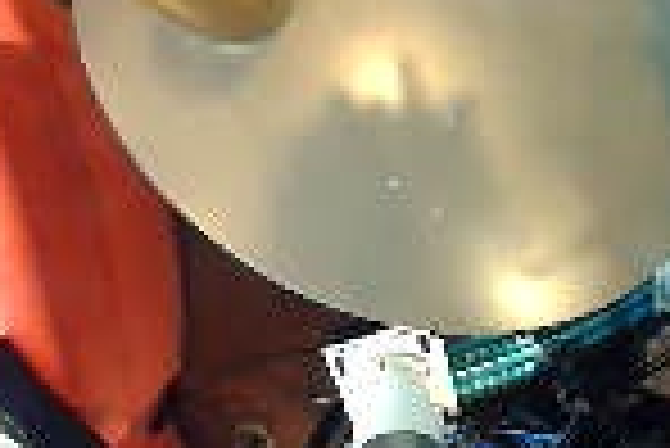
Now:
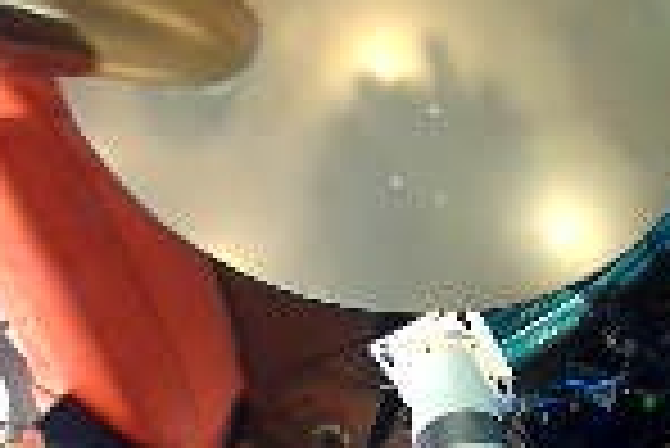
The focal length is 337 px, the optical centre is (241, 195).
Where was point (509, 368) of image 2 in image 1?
[456, 402]
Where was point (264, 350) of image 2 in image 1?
[208, 337]
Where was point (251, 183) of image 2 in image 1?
[246, 154]
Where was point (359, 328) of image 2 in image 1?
[309, 333]
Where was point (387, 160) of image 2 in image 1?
[386, 162]
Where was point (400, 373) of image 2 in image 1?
[350, 383]
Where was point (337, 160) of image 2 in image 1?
[337, 150]
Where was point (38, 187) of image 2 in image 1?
[21, 120]
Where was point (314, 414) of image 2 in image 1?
[244, 411]
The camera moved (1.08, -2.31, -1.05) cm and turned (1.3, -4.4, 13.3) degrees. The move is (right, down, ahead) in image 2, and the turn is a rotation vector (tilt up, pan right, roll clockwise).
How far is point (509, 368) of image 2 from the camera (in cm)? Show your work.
Same point in image 1: (456, 402)
Lens distortion: too large to triangulate
Depth by eye ~ 32.2 cm
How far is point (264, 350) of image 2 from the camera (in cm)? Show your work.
Same point in image 1: (208, 337)
Lens distortion: too large to triangulate
Depth by eye ~ 126.8 cm
